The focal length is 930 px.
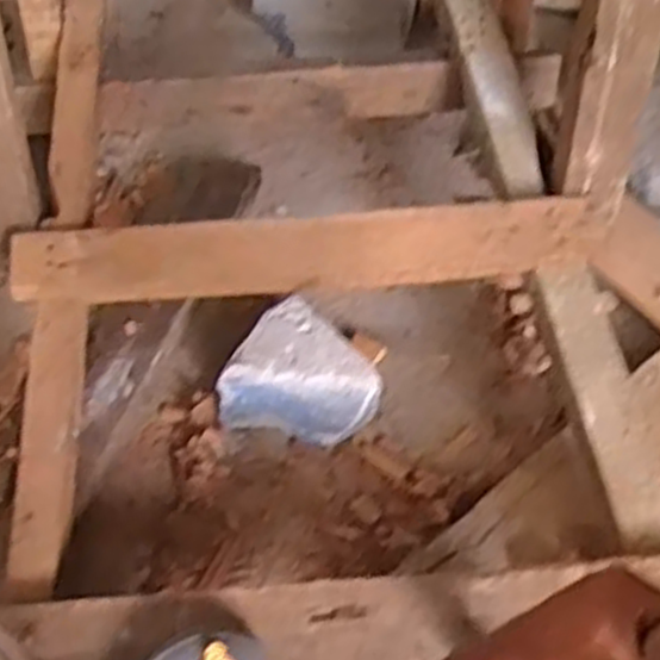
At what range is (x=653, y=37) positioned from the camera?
29.59 inches

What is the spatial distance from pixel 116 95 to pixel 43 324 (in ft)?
0.902

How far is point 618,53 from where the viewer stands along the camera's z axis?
2.485 feet

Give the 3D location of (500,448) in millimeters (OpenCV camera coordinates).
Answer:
(162, 112, 924)

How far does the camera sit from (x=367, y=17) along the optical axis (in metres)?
1.174

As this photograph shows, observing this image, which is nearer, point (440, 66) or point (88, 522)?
point (88, 522)

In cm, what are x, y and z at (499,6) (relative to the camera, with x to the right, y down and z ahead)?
(17.3, -33.3, 94.7)

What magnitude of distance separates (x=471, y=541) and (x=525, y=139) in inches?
14.37

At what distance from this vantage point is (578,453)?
0.866 metres

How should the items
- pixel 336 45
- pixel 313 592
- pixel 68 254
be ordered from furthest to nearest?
pixel 336 45, pixel 68 254, pixel 313 592

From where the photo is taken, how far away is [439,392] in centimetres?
95.2

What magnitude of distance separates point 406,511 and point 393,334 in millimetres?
198

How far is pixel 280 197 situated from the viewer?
3.602 feet

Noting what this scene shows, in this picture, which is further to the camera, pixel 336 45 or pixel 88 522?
pixel 336 45

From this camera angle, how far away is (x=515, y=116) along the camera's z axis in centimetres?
88.0

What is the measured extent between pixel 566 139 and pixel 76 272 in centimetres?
44.2

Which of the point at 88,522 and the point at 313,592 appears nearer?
the point at 313,592

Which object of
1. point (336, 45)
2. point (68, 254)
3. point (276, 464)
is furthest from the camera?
point (336, 45)

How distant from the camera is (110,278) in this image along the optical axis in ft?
2.591

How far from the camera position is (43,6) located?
87.6 cm

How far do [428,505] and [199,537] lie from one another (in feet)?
0.685

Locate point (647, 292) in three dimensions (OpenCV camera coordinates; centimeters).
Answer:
(32.1, -4.1, 98.1)

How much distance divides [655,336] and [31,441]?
2.026ft
